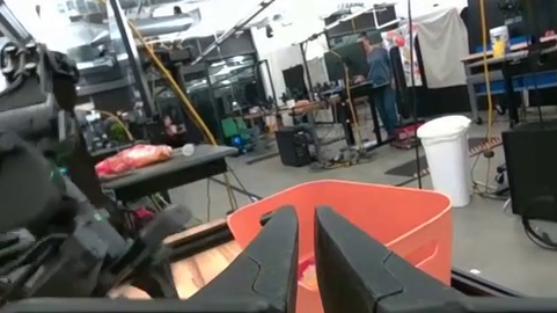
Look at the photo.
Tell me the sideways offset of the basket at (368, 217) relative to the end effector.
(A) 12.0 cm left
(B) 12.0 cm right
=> B
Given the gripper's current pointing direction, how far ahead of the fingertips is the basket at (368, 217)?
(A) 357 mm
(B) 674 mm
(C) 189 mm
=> A
